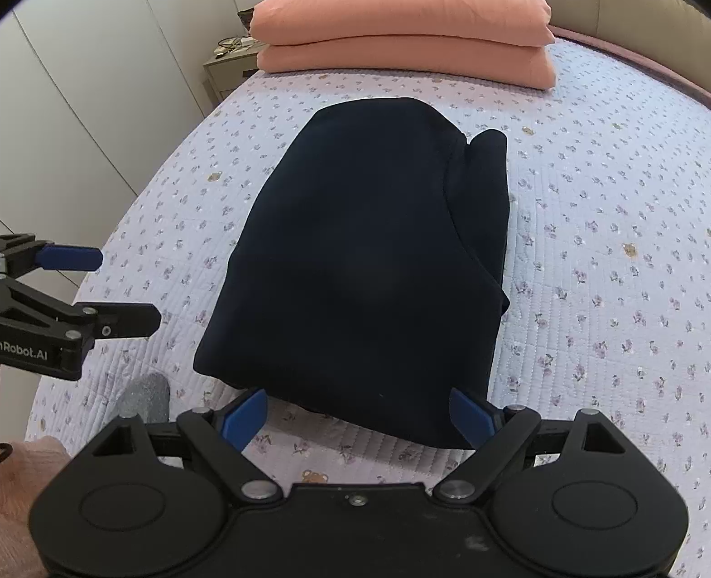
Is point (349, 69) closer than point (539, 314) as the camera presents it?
No

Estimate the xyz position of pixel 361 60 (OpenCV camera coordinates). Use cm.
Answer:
(0.9, -44.8, 54.6)

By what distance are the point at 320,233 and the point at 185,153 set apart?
1.391 feet

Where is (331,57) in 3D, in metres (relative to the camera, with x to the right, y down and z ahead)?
(-0.049, -0.466, 0.555)

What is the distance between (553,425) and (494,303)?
150mm

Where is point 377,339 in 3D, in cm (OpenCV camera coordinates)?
(1.5, 3.4, 22.4)

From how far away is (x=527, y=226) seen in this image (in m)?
0.331

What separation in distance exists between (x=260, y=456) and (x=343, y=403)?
10.6 cm

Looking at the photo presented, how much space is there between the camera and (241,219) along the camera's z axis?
0.398 metres

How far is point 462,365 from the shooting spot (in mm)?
208

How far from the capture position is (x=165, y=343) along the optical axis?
0.323 meters

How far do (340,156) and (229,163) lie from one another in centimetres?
25.1

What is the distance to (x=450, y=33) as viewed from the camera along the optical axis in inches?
17.58

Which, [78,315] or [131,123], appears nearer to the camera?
[78,315]

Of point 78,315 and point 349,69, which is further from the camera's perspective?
point 349,69

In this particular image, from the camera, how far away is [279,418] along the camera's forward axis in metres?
0.268

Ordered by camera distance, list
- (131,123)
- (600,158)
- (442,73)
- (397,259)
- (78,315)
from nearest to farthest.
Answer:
(78,315)
(397,259)
(600,158)
(442,73)
(131,123)

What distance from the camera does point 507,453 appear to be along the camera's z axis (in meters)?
0.062

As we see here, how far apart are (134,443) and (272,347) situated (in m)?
0.168

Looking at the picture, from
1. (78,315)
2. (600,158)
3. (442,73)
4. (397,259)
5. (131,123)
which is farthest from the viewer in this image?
(131,123)

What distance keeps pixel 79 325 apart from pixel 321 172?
0.785 ft

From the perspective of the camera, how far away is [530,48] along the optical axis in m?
0.426

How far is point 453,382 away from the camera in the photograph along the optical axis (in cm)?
20.7
